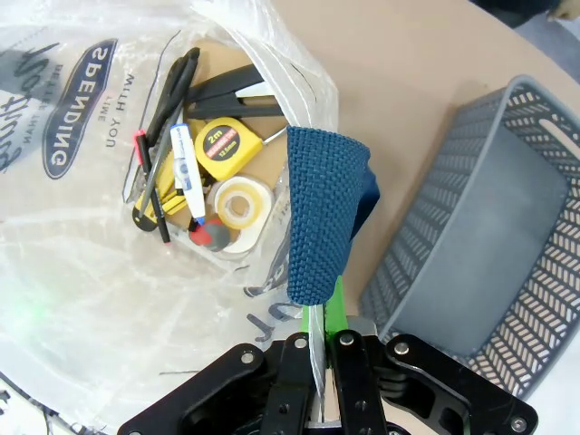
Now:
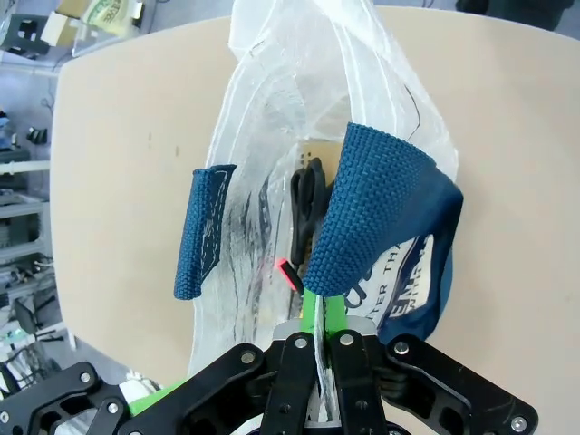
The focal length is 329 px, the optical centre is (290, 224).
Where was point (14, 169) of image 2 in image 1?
out of view
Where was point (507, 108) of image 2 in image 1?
[400, 50]
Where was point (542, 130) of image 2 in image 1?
[431, 80]
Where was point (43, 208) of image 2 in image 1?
out of view
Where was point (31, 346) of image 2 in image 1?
out of view
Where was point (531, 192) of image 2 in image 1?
[403, 132]
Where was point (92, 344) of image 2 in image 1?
out of view
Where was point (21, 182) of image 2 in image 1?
out of view
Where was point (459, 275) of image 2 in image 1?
hidden
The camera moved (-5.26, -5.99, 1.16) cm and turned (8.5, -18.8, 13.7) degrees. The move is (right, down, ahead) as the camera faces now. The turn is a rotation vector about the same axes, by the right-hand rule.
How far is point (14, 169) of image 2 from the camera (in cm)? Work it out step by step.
In image 1: out of view, so can't triangulate
Depth ≈ 151.0 cm
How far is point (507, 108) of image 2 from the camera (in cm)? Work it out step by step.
In image 1: (400, 50)
Lens distortion: too large to triangulate
Depth ≈ 28.5 cm
